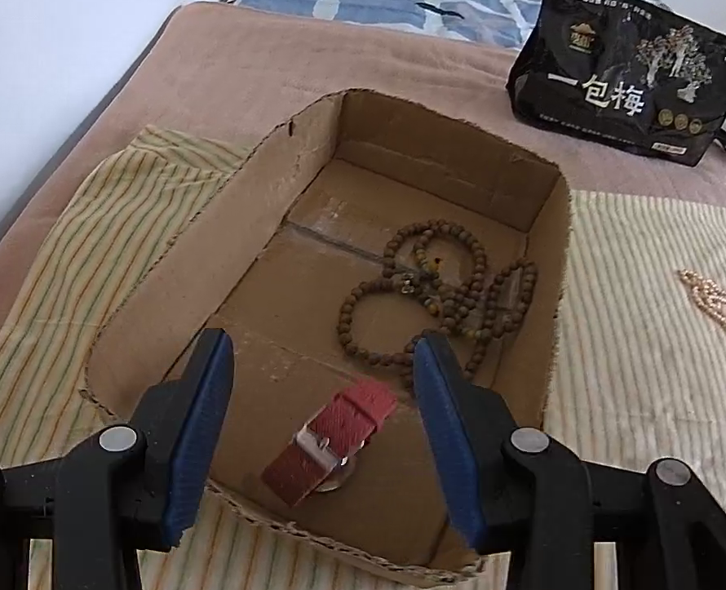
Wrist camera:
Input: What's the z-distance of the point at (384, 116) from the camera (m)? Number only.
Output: 0.329
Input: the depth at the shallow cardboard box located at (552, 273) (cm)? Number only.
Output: 25.9
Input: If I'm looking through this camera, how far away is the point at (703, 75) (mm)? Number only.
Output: 399
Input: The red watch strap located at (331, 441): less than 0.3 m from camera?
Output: yes
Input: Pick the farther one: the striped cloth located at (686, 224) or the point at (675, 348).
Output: striped cloth located at (686, 224)
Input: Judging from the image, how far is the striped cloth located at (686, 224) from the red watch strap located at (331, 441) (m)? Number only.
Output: 0.385
